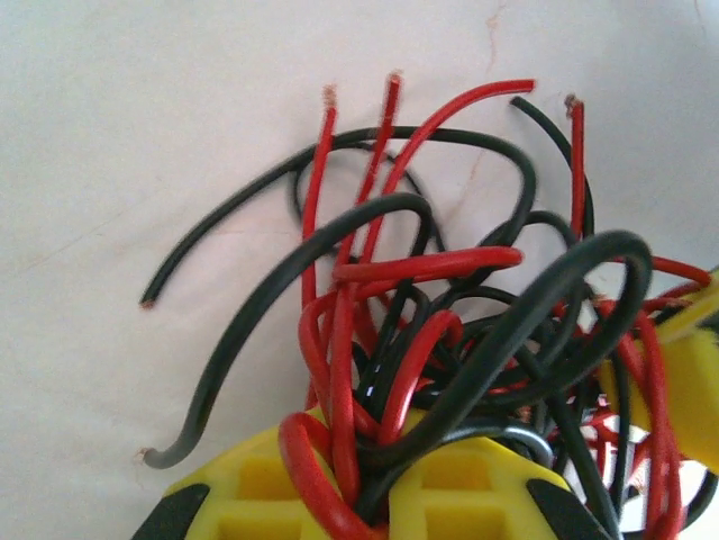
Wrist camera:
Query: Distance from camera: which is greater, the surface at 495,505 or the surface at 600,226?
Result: the surface at 600,226
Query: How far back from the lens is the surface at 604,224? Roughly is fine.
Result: 150 mm
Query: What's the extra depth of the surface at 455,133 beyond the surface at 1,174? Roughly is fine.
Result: 28 mm
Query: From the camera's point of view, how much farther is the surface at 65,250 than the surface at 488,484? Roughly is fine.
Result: 45 mm
